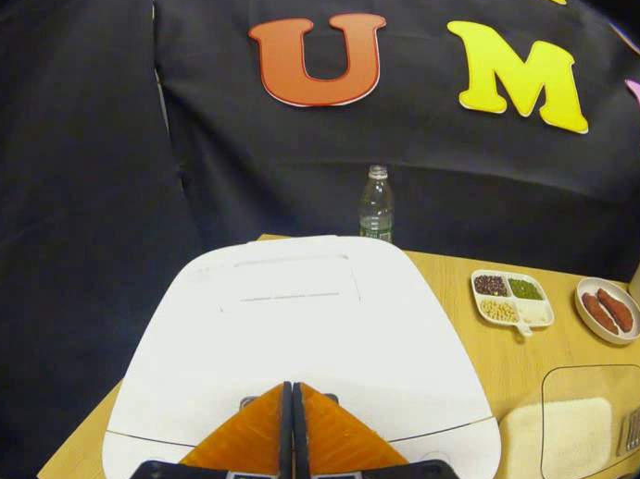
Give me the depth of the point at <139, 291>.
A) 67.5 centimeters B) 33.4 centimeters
A
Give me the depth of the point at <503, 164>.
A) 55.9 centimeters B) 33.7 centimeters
A
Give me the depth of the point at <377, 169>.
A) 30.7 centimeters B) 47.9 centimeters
B
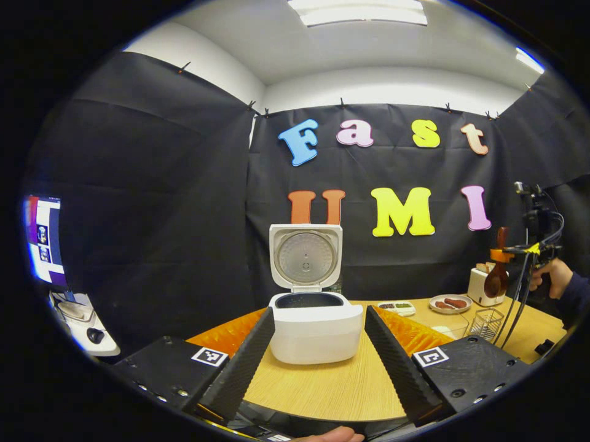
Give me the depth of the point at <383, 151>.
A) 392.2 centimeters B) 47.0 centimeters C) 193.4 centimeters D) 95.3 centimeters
D
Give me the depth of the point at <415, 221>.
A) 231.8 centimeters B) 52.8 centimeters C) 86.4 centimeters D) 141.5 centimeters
C
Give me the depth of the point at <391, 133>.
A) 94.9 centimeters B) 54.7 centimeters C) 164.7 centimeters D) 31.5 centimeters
A
